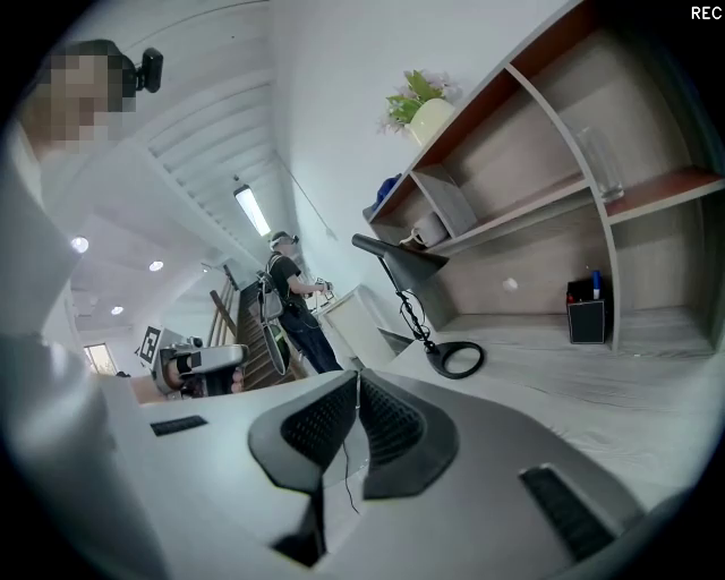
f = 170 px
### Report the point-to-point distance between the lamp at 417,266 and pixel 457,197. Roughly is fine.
10 in

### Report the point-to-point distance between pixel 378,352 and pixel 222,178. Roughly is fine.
109 in

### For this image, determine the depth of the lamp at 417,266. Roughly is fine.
15 in

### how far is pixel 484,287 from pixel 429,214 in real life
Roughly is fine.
13 in

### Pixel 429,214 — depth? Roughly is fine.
20 in

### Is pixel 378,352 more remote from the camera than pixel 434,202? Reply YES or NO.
YES

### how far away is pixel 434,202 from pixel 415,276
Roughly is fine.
8 in

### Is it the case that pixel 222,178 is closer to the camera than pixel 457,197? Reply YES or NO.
NO

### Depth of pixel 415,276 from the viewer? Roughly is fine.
15 in

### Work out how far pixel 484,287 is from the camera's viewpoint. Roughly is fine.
21 in

